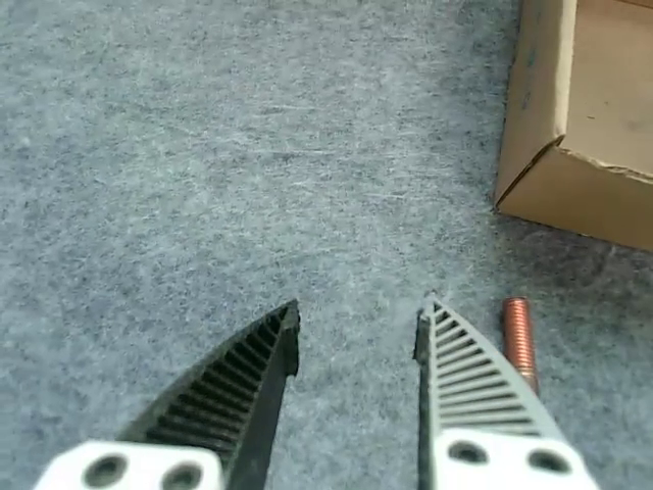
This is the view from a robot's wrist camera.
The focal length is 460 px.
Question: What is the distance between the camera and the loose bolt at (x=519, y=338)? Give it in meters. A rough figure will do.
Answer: 0.17 meters, roughly.

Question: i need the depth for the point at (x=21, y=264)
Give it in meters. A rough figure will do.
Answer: Close to 0.18 meters.

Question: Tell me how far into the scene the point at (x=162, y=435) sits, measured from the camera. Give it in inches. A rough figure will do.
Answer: Somewhere near 3 inches.

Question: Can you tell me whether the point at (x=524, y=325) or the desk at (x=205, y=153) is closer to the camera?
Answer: I'd say the point at (x=524, y=325).

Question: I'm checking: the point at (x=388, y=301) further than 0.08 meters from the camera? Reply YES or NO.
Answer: YES

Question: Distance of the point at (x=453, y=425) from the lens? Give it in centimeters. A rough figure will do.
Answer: About 8 centimeters.

